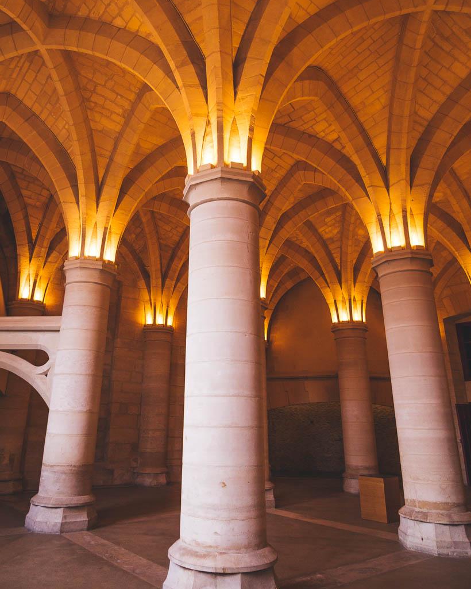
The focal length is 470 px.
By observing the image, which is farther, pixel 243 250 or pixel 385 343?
pixel 385 343

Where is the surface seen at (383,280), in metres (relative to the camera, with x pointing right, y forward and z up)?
(2.74, 8.79, 0.27)

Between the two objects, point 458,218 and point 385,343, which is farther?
point 385,343

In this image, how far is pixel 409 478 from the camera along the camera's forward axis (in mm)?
7750

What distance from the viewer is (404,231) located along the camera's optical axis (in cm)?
896

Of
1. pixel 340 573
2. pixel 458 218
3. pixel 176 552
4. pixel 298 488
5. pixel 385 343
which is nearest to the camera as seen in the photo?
pixel 176 552

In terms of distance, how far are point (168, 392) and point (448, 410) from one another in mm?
10108

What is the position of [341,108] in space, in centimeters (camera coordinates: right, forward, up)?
(208, 913, 365)

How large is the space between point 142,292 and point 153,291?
1.72 feet

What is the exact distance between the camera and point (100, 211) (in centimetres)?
973

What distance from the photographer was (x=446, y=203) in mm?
13227

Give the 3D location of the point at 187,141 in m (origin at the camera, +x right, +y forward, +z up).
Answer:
(-0.68, 6.49, 2.16)

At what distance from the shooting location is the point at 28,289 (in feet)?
44.4

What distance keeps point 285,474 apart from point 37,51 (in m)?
17.6

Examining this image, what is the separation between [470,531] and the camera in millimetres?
7270

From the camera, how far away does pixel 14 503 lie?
1101 cm

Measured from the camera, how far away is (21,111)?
959 cm

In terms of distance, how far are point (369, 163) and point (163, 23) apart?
479 cm

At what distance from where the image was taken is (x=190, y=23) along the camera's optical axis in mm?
6783

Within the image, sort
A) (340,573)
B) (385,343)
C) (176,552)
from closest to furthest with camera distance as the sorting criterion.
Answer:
(176,552) < (340,573) < (385,343)

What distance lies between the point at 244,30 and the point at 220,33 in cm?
58

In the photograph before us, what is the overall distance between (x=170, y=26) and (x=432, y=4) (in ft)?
13.2

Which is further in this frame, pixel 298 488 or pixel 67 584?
pixel 298 488
